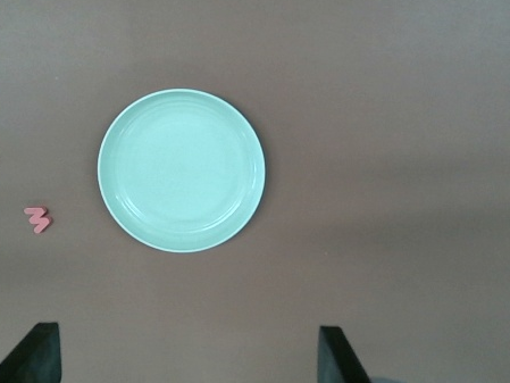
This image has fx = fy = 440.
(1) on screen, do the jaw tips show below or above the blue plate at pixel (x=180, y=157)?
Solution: Below.
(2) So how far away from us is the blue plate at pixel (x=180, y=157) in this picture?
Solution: 0.539 meters.
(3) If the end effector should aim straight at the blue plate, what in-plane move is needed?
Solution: Left: 0.037 meters / up: 0.038 meters.
